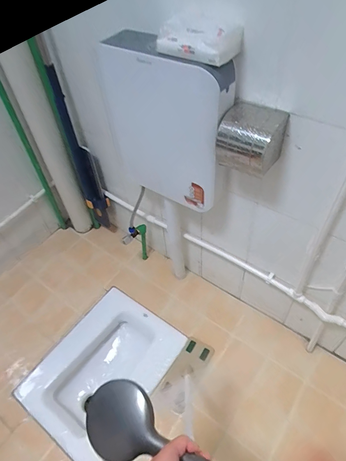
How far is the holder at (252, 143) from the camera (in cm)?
76.7
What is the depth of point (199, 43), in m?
0.650
